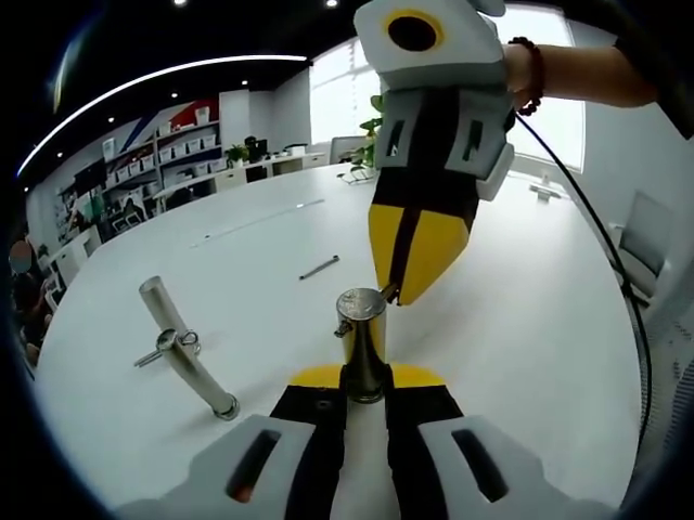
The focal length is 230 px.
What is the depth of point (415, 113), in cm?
10.9
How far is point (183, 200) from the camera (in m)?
2.828
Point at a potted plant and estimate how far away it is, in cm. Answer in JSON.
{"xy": [236, 154], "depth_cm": 267.7}
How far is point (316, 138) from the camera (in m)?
3.820
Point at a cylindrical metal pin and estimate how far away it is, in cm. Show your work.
Pixel: (360, 306)
Edge pixels: (342, 345), (384, 345)
Span in the image = 384 - 342 = 42 px
Actual span ≈ 1.8 cm
Distance from the camera = focal length · actual span / span in the image = 230 · 1.8 / 42 = 9.9 cm
